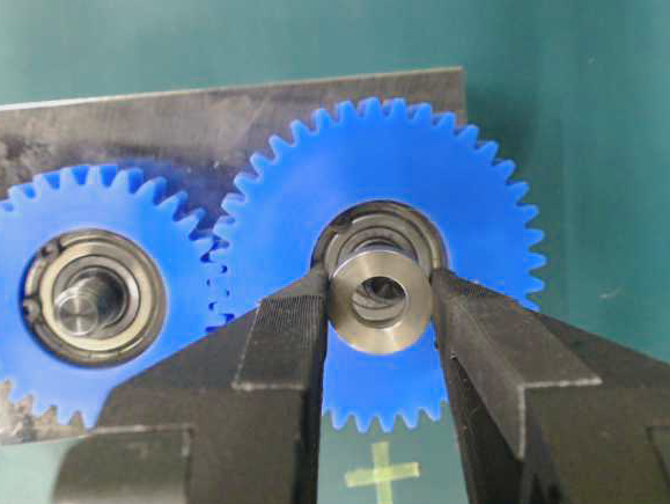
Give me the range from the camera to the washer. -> 17.0 centimetres.
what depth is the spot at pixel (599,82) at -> 24.6 centimetres.
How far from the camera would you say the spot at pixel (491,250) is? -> 18.1 centimetres.
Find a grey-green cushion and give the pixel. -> Grey-green cushion not found.
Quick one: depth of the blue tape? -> Blue tape not found.
